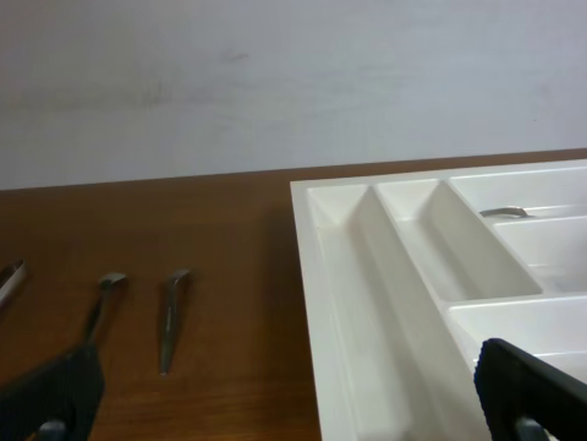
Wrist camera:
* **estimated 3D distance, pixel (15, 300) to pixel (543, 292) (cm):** 45.7
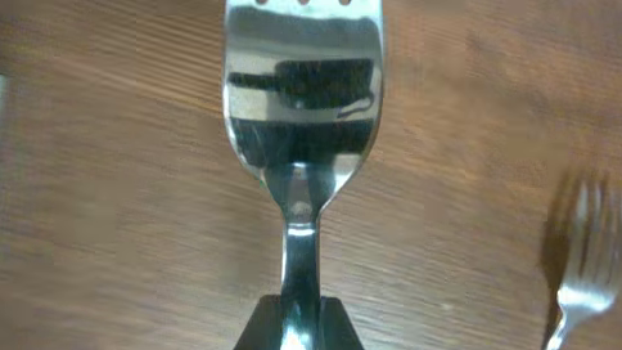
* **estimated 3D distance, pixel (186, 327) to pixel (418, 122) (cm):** 13.1
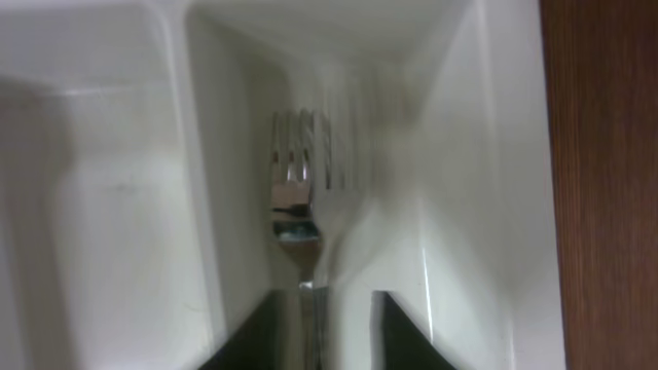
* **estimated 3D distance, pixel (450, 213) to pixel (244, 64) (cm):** 10.4
